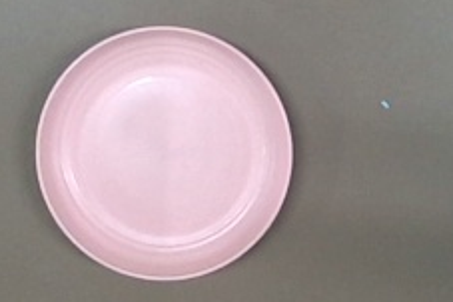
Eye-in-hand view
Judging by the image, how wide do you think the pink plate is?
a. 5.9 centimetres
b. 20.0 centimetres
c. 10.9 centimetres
b. 20.0 centimetres
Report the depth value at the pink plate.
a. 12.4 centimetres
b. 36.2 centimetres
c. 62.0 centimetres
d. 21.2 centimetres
c. 62.0 centimetres
